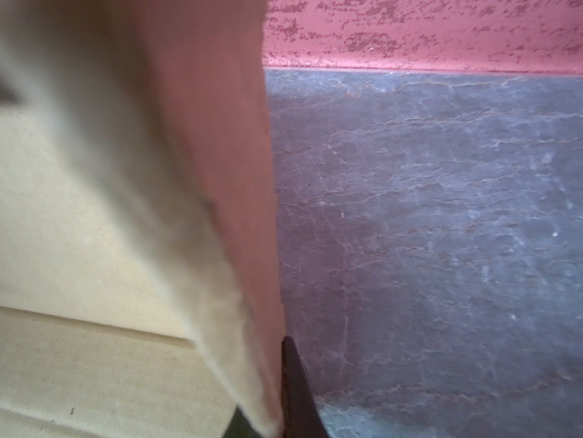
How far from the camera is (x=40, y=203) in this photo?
0.303 ft

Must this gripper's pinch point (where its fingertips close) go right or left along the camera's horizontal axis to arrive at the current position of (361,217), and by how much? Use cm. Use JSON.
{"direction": "right", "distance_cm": 6.0}

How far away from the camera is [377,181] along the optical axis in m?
0.198

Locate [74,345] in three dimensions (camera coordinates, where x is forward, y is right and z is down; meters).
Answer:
(0.143, -0.135, 0.074)

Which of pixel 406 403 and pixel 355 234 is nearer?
pixel 406 403

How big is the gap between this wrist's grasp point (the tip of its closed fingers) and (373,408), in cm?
8.5

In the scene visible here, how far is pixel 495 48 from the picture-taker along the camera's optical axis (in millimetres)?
243

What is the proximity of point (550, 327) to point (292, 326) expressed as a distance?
0.476 feet

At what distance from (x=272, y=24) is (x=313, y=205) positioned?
19.5 centimetres

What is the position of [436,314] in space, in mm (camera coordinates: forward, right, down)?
(158, 87, 54)

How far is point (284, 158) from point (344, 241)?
3.36 inches

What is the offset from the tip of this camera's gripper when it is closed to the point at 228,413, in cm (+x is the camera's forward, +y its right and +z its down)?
(4.0, -2.6, 5.2)

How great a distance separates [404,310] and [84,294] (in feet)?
0.622

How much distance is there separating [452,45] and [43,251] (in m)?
0.352

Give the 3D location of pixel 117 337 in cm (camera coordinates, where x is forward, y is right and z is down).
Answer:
(14.7, -10.9, 6.9)

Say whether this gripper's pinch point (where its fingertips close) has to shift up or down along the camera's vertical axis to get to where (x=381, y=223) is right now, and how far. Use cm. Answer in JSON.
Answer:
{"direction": "up", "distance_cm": 4.5}

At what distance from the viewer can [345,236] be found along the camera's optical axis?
0.182 meters

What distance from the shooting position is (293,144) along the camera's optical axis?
0.720 feet

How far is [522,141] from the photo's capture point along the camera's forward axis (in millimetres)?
205

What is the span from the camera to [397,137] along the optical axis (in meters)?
0.215

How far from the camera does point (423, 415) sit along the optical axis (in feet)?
0.455

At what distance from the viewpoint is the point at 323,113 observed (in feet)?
0.761

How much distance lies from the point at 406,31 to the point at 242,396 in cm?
30.2

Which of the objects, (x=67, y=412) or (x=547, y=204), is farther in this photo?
(x=547, y=204)

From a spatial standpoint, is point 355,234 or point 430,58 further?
point 430,58

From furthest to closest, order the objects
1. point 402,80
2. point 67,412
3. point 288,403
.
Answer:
point 402,80 → point 67,412 → point 288,403

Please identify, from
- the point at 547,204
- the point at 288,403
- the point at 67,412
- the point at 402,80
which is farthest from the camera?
the point at 402,80
